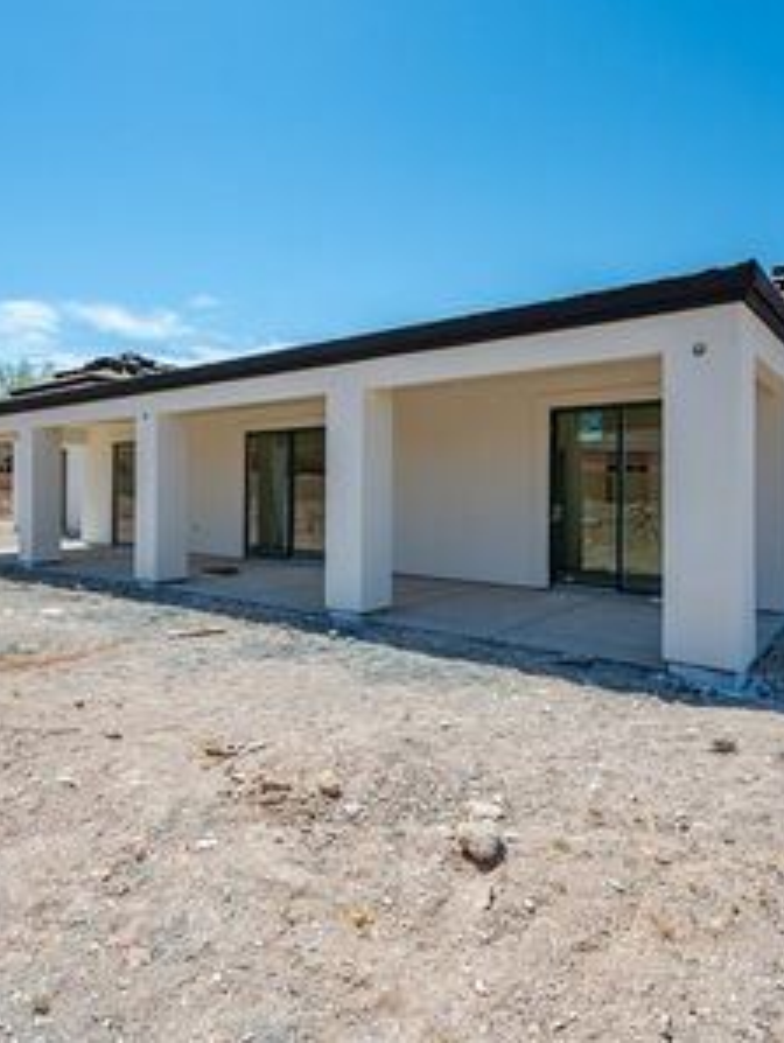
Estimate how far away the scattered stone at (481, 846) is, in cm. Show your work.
Edges: (456, 846), (508, 846)
True size ≈ 22.5 cm
Size in pixels = 508 - 456 = 52 px
Focal length ≈ 710 px
Distance from the camera = focal length × true size / size in pixels = 710 × 22.5 / 52 = 307.2 cm
